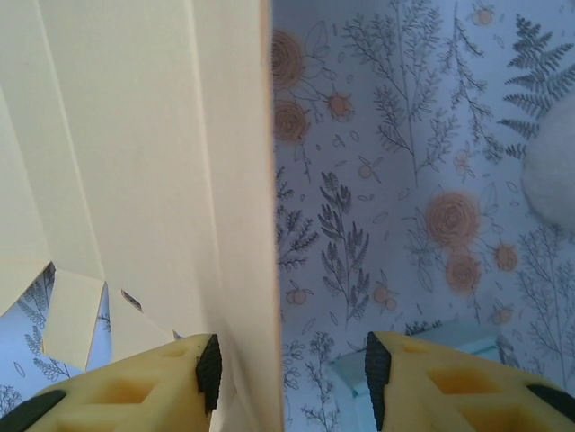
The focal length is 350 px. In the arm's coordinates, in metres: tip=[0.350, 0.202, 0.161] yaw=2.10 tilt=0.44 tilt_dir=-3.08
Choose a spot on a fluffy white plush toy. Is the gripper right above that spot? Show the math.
Fluffy white plush toy: at (550, 157)
Spot straight below the gripper: (246, 259)
Offset right in the image ~ 0.193 m
Offset up in the image ~ 0.063 m
Image right, in the arm's axes = (cos(yaw), sin(yaw)) = (cos(2.10), sin(2.10)) = (-0.505, 0.863)
Image up, in the arm's axes = (-sin(yaw), cos(yaw)) = (-0.863, -0.505)
Move = offset right * image right + offset up * image up = 0.193 * (-0.505, 0.863) + 0.063 * (-0.863, -0.505) = (-0.152, 0.135) m
New position = tip + move = (0.350, 0.202) + (-0.152, 0.135) = (0.198, 0.337) m
Distance to move = sqrt((-0.152)**2 + 0.135**2) = 0.203 m
Lined up (within 0.02 m)? 0.203 >= 0.02, so no
